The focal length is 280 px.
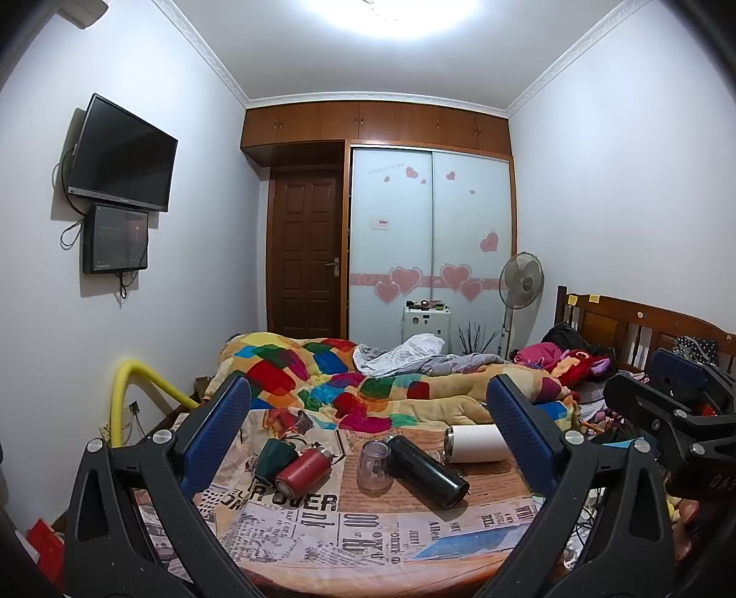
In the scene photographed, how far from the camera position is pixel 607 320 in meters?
1.116

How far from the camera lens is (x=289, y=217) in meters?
2.961

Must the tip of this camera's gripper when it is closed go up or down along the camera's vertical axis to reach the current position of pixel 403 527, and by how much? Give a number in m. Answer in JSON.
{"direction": "down", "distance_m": 0.354}

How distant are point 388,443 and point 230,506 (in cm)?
34.7

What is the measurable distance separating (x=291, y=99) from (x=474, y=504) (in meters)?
3.017

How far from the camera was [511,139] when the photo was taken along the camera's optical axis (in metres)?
2.203

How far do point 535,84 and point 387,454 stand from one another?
104.52 inches

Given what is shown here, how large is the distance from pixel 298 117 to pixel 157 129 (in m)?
1.507

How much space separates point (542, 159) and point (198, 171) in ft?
8.573

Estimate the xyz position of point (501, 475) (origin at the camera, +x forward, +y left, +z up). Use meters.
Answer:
(0.453, -0.275, -0.372)

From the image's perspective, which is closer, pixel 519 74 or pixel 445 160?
pixel 519 74

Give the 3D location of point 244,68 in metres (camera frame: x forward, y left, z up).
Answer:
(1.549, 1.004, 1.834)

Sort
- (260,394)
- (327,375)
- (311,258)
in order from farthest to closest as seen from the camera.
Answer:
(311,258) → (327,375) → (260,394)

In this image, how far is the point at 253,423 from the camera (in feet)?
2.463

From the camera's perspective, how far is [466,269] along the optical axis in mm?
2391

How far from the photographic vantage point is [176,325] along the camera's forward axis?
1.497 m

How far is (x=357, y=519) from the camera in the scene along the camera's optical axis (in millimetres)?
374

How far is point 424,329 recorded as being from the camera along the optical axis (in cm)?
210.3

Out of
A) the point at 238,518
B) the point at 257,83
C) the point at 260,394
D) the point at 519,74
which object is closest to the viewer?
the point at 238,518

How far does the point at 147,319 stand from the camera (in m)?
1.205

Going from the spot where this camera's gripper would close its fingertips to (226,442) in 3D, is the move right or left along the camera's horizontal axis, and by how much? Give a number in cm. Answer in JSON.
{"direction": "left", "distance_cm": 5.4}

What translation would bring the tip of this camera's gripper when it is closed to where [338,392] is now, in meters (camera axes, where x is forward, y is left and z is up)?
(0.877, 0.113, -0.324)

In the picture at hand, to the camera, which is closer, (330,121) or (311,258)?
(330,121)

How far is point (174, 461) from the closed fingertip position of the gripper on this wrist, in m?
0.093

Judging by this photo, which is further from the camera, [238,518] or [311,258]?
[311,258]

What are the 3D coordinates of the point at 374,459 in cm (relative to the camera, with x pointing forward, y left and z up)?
(45.1, -1.1, -29.6)

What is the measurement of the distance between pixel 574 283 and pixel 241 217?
2876 millimetres
